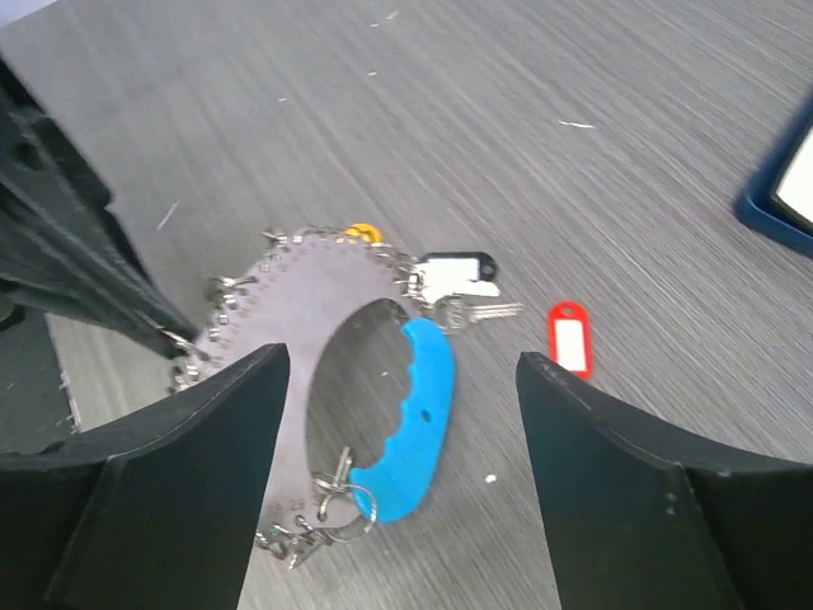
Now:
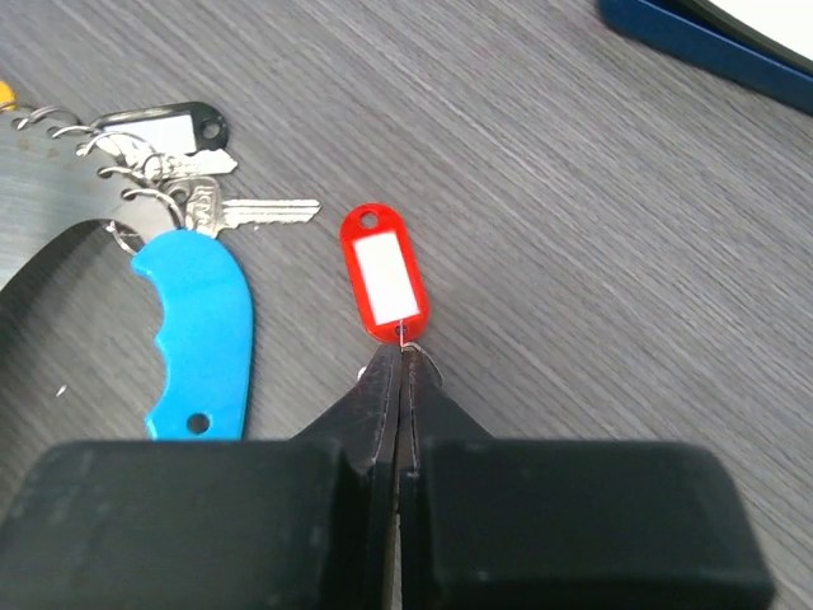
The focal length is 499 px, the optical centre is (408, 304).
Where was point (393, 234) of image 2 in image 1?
[580, 322]
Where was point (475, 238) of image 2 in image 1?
[632, 336]
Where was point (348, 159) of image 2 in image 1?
[560, 277]
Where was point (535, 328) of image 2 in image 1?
[664, 396]
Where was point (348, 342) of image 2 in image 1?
hidden
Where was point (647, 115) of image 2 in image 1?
[760, 279]
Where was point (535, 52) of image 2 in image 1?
[687, 231]
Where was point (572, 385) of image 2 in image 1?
hidden
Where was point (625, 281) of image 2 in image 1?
[730, 380]
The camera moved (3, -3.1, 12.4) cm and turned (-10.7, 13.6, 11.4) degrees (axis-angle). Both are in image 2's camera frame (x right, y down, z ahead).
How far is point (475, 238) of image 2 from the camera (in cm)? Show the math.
Same point in image 1: (632, 336)
Lens distortion: small
With the camera's turn undone = (632, 336) rotated by (10.7, -13.6, -11.4) degrees = (496, 213)
Disparity in y = 213 − 238 = -25 px
Pixels from centre = 213 − 304 = -91 px
Depth = (focal length × move down − pixels from centre × move ahead) / disparity = (499 × (-3.1) − (-91) × 12.4) / (-25) = (-1546.9 − (-1128.4)) / (-25) = -418.5 / (-25) = 16.7 cm
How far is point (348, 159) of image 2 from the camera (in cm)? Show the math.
Same point in image 1: (560, 277)
Lens distortion: small
With the camera's turn undone = (560, 277) rotated by (10.7, -13.6, -11.4) degrees = (423, 167)
Disparity in x = 423 − 348 = 75 px
Pixels from centre = 423 − 408 = 15 px
Depth = (focal length × move right − pixels from centre × move ahead) / disparity = (499 × 3 − 15 × 12.4) / 75 = (1497 − 186) / 75 = 1311 / 75 = 17.5 cm
